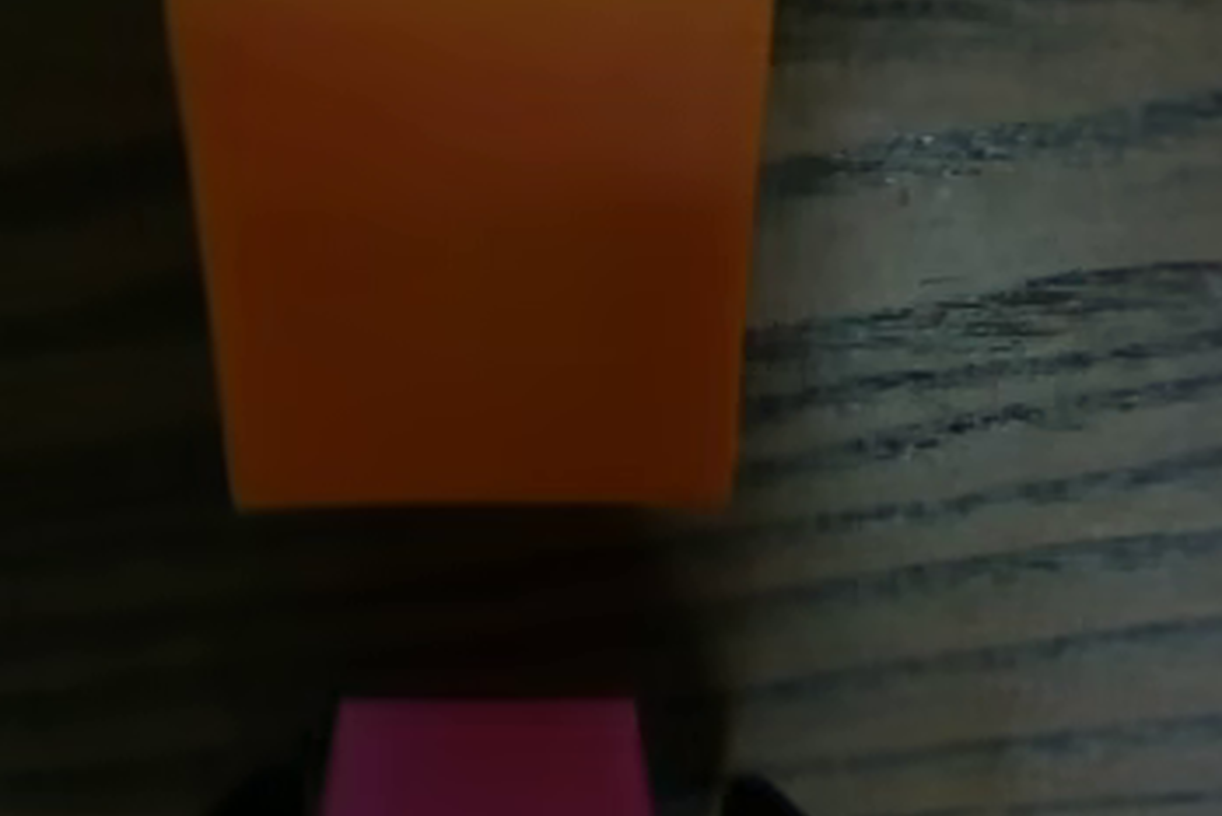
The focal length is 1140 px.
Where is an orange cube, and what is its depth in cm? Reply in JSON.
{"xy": [470, 96], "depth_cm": 5.2}
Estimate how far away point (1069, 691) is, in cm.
9.7
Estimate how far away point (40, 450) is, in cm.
8.6
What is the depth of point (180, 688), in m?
0.096
